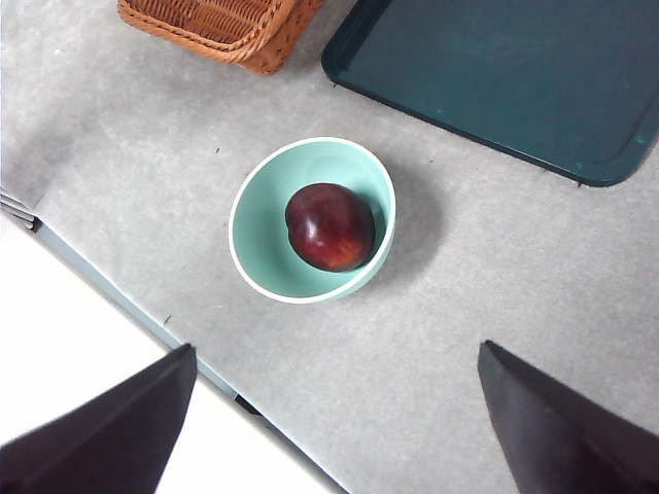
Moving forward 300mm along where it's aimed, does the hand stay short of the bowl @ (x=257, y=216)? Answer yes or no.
no
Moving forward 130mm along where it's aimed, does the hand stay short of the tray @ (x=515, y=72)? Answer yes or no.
yes
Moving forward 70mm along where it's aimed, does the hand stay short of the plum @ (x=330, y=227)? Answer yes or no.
yes
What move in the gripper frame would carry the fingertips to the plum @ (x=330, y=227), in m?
left 0.006m, then down 0.026m, then forward 0.182m
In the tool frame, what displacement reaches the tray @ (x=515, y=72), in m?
right 0.134m, then up 0.067m, then forward 0.272m
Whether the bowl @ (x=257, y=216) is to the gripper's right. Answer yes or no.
no
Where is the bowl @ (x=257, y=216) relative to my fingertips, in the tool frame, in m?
left 0.060m, then down 0.033m, then forward 0.226m
